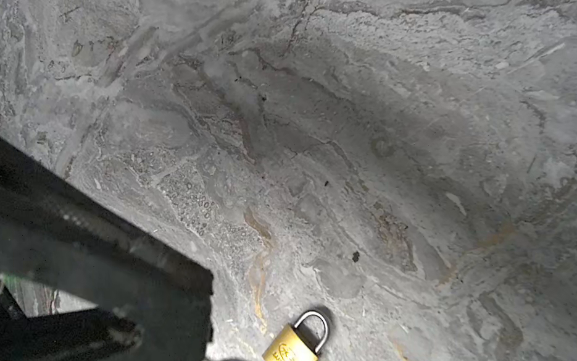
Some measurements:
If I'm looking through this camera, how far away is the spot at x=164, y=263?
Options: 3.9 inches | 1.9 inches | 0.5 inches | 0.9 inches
3.9 inches
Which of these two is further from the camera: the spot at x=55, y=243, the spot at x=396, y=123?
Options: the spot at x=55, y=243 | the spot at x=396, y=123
the spot at x=396, y=123
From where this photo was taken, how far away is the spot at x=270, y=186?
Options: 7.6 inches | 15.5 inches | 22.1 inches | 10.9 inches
10.9 inches
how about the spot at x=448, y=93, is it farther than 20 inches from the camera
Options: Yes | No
No
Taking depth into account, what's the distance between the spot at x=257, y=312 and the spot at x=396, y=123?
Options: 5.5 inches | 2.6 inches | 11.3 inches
5.5 inches
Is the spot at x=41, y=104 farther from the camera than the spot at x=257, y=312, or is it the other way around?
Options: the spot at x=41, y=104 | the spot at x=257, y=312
the spot at x=41, y=104
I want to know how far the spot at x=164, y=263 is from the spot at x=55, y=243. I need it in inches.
1.1 inches
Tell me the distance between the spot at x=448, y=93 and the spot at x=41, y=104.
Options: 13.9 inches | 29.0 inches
13.9 inches
